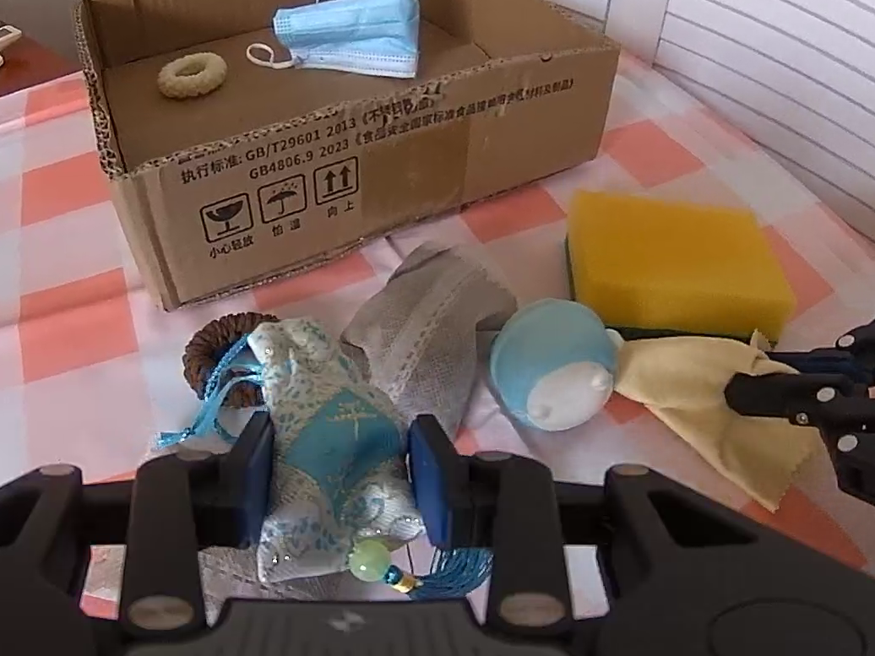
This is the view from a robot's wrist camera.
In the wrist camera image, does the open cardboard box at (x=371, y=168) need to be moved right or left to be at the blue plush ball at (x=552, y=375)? right
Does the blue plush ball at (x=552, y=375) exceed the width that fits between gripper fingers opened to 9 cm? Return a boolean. false
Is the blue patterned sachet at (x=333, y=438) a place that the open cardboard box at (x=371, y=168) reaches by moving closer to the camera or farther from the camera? closer
